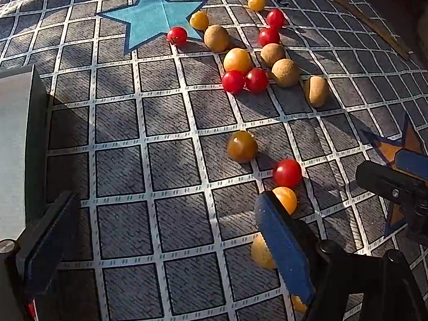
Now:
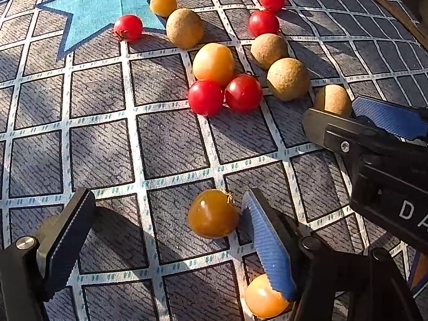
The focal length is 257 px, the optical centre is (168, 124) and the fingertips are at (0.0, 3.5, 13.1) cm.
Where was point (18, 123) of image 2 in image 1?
[99, 94]
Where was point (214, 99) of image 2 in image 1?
[238, 83]
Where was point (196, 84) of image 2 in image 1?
[227, 73]
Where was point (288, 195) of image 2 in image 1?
[288, 143]
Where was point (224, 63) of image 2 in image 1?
[244, 60]
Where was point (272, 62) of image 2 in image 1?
[275, 61]
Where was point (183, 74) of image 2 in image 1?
[216, 68]
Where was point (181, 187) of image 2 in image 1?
[220, 135]
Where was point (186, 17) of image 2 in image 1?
[219, 31]
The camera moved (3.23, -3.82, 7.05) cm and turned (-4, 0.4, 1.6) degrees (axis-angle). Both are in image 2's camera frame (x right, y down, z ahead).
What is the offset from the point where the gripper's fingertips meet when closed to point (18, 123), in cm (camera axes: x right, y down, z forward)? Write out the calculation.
In image 1: (99, 94)
Lens distortion: too large to triangulate
Estimated depth ≈ 14.2 cm
Right of the camera ≈ -9.4 cm
Down from the camera ≈ -0.1 cm
Offset = (right, down, depth) - fingertips = (-9.4, -0.1, 14.2) - (0.0, 3.5, 13.1) = (-9.4, -3.6, 1.1) cm
Would the fingertips close on that exact spot? no
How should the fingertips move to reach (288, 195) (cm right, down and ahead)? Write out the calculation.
In image 1: (288, 143)
Lens distortion: too large to triangulate
Estimated depth ≈ 12.2 cm
Right of the camera ≈ 6.4 cm
Down from the camera ≈ 3.7 cm
Offset = (right, down, depth) - fingertips = (6.4, 3.7, 12.2) - (0.0, 3.5, 13.1) = (6.4, 0.2, -0.9) cm
Would the fingertips close on that exact spot? no
